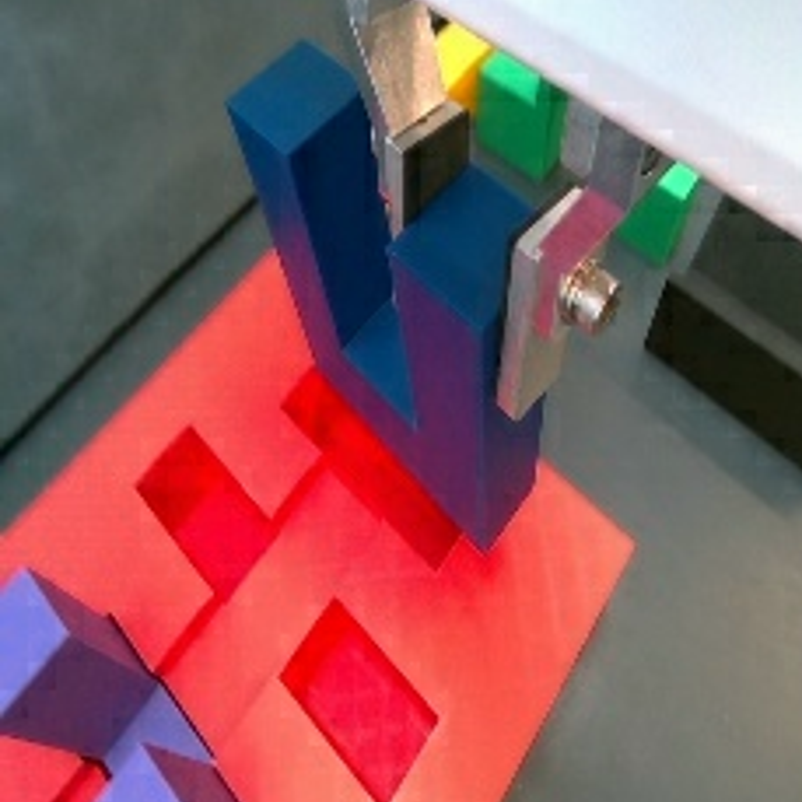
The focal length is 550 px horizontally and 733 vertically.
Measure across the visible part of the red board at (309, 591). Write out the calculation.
Physical span: about 22.6 cm
Opposite edges: (122, 414), (510, 780)
Span in the image = sqrt((510 - 122)^2 + (780 - 414)^2) = 533 px
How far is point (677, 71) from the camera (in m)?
0.067
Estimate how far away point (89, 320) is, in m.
0.350
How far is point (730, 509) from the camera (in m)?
0.304
